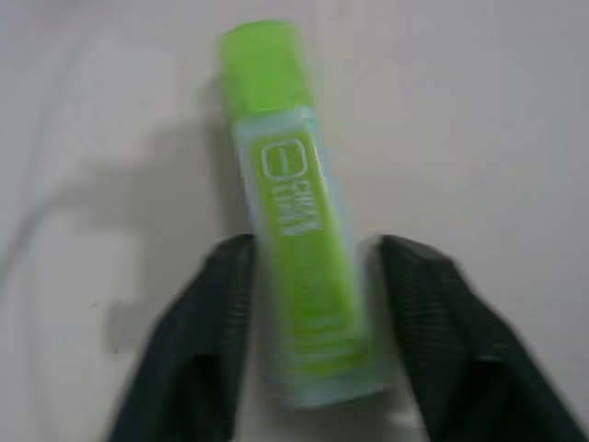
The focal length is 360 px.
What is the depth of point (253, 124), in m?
0.099
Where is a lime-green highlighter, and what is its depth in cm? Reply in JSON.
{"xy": [328, 354], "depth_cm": 8.6}
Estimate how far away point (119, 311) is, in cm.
10.6
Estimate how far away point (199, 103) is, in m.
0.124
